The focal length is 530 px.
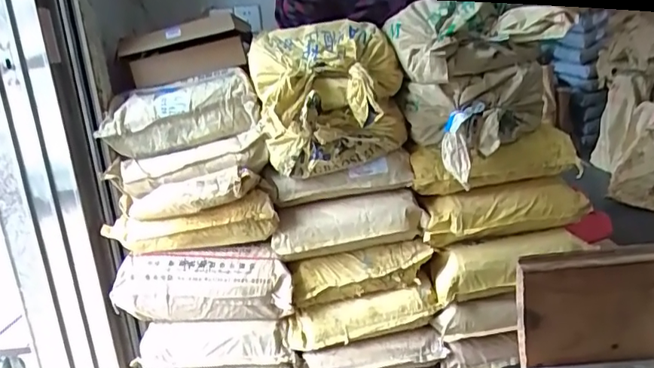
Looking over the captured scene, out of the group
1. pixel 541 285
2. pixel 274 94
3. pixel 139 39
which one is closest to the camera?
pixel 541 285

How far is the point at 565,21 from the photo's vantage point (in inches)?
47.60

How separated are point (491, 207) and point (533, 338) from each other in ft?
3.068

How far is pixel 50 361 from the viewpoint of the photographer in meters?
1.440

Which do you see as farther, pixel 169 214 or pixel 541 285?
pixel 169 214

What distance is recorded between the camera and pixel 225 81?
4.286 ft

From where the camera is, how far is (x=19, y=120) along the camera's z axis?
1269 millimetres

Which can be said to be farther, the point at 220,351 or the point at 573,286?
the point at 220,351

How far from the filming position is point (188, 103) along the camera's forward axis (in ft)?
4.251

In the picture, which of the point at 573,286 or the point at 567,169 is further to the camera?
the point at 567,169

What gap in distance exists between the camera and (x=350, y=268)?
1413 mm

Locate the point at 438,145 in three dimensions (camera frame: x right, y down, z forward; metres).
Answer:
(0.288, -0.098, 1.365)

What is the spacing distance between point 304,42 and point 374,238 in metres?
0.525

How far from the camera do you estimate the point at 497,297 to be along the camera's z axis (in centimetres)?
138.8

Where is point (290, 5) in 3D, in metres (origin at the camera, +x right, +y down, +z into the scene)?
(-0.092, -0.448, 1.328)

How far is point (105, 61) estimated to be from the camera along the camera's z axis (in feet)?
4.338

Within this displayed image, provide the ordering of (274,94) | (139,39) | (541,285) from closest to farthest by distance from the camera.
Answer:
1. (541,285)
2. (274,94)
3. (139,39)

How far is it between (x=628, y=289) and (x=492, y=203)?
92.5 centimetres

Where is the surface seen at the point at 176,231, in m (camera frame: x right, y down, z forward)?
(-0.380, 0.121, 1.334)

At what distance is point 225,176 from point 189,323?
0.432 metres

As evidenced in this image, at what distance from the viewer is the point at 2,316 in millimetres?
1420

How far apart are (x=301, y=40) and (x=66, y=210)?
72.3 centimetres

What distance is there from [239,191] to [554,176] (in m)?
0.826
